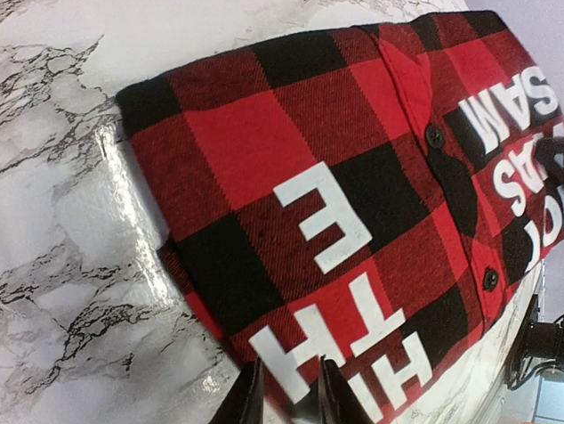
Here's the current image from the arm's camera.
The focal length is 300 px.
farther from camera (the cloth at pixel [291, 150] vs the surface at [486, 29]): the surface at [486, 29]
the surface at [76, 178] distance from viewpoint: 4 in
sensor-to-surface at [135, 138] distance: 4 in
measured depth of the surface at [367, 153]: 5 in
the cloth at pixel [291, 150]–the surface at [486, 29] distance: 7 in
